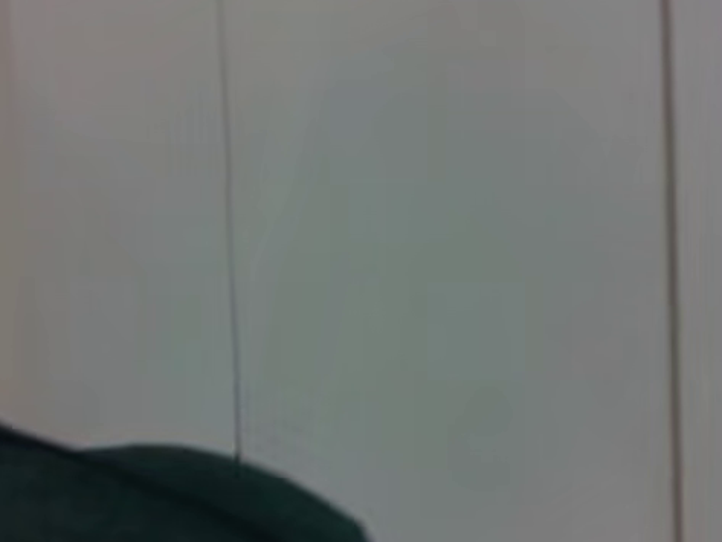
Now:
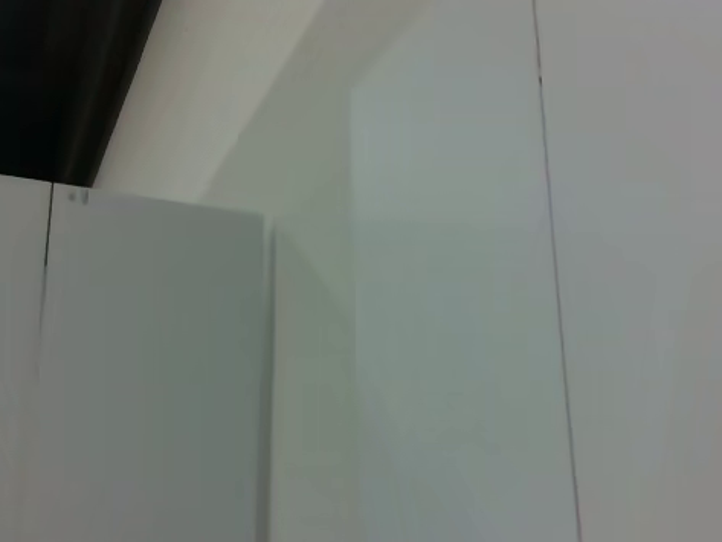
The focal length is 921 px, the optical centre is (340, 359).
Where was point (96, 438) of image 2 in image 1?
out of view
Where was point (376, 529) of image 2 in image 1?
[32, 216]
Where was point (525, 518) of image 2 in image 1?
[177, 199]
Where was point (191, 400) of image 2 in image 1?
out of view
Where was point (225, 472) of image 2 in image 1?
out of view
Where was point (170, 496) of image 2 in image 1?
out of view
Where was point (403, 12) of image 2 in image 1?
out of view
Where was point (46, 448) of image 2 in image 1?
out of view
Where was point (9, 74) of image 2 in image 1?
out of view
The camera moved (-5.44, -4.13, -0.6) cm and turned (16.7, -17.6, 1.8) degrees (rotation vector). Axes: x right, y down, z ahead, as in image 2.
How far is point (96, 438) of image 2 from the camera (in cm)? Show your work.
Same point in image 1: out of view, so can't triangulate
Estimated depth ≈ 149.9 cm
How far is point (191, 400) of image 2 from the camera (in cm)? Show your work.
Same point in image 1: out of view, so can't triangulate
Estimated depth ≈ 155.9 cm
